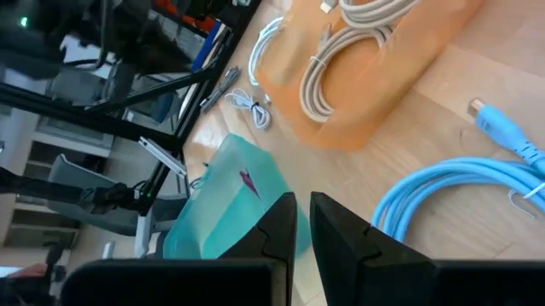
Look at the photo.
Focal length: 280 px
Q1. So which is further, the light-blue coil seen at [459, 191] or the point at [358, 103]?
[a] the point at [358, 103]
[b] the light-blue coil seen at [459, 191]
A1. a

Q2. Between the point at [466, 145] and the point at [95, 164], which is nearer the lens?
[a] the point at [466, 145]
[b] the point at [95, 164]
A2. a

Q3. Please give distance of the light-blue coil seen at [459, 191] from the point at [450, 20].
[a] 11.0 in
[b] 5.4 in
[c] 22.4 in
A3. b

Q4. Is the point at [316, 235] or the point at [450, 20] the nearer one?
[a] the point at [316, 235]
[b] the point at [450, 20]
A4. a

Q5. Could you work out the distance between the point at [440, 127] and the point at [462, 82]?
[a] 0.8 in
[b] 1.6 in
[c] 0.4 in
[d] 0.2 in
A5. b

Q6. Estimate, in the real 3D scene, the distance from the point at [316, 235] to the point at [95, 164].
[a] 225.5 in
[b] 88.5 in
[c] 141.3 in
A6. a

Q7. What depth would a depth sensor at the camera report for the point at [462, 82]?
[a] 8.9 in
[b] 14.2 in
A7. a

